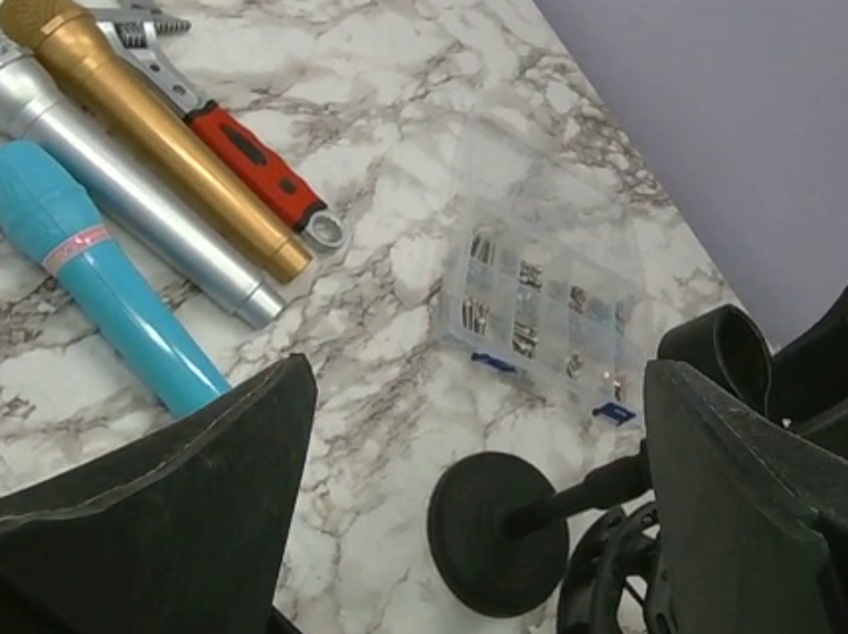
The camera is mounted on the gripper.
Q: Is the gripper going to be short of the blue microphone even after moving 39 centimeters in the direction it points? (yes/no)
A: No
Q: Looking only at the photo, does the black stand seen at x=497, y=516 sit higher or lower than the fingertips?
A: Lower
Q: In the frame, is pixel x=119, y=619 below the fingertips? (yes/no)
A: Yes
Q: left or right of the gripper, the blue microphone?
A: Left
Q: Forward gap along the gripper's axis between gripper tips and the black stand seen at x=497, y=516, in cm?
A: 13 centimeters
